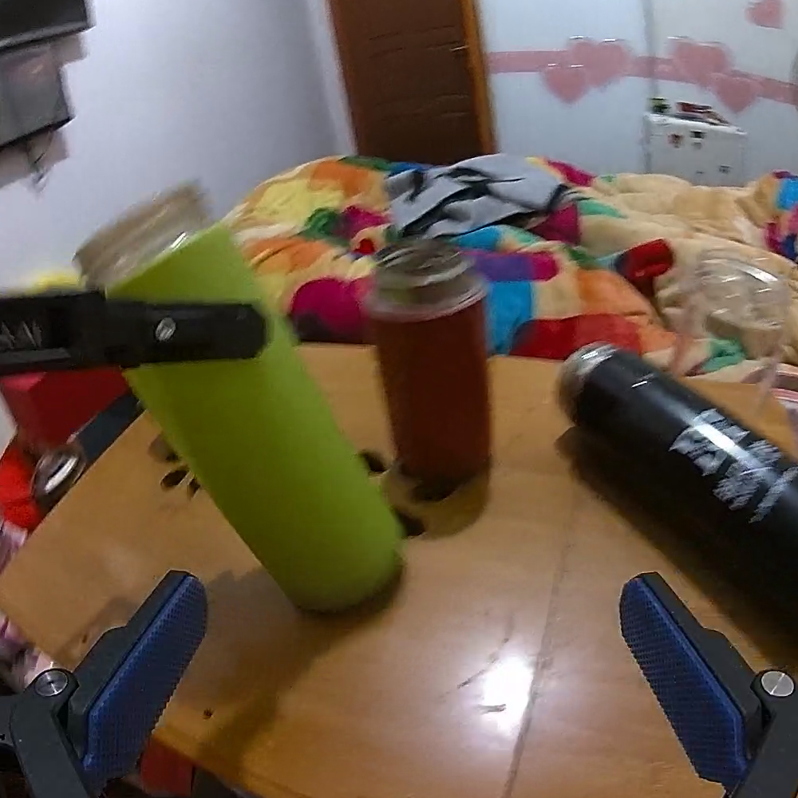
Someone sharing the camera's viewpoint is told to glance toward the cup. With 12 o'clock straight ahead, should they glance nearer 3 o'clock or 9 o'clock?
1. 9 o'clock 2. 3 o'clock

1

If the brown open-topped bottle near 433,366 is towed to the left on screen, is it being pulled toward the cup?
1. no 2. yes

2

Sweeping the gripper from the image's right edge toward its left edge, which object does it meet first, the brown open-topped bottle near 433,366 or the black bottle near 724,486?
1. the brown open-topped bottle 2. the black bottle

2

